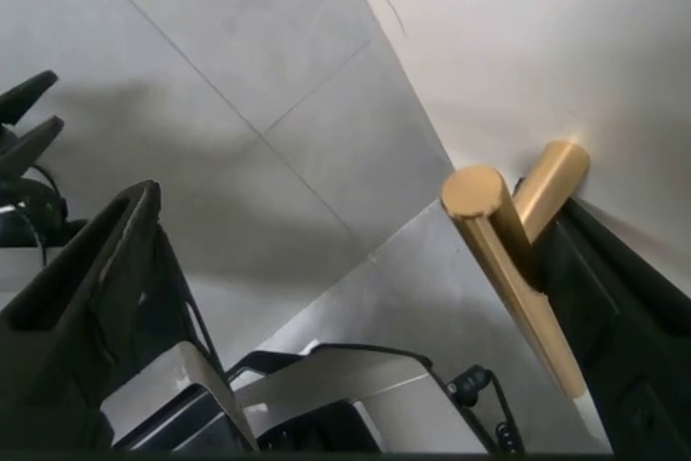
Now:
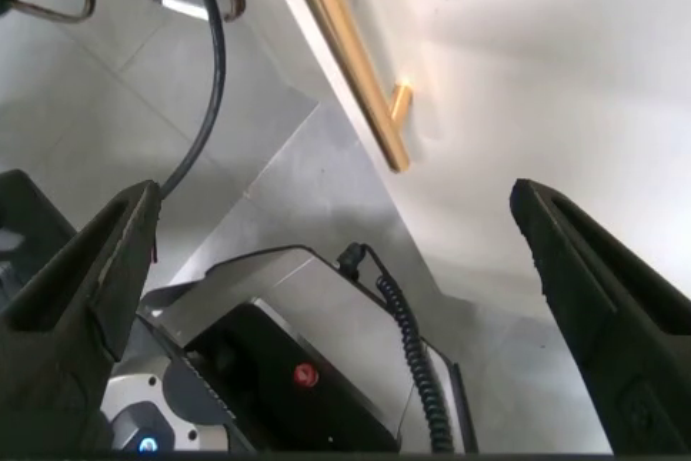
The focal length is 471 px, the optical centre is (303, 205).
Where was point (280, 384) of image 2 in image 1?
out of view
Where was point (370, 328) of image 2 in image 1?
out of view
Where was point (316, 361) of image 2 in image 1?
out of view
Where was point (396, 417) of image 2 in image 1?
out of view
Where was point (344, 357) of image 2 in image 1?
out of view
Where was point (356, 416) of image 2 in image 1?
out of view
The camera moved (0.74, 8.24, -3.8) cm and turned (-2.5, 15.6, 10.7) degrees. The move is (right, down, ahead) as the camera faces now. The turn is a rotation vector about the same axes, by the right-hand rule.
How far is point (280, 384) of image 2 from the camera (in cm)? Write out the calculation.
Same point in image 1: out of view, so can't triangulate
Depth by eye ≈ 60.7 cm
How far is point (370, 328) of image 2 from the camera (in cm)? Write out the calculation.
Same point in image 1: out of view, so can't triangulate
Depth by eye ≈ 61.7 cm
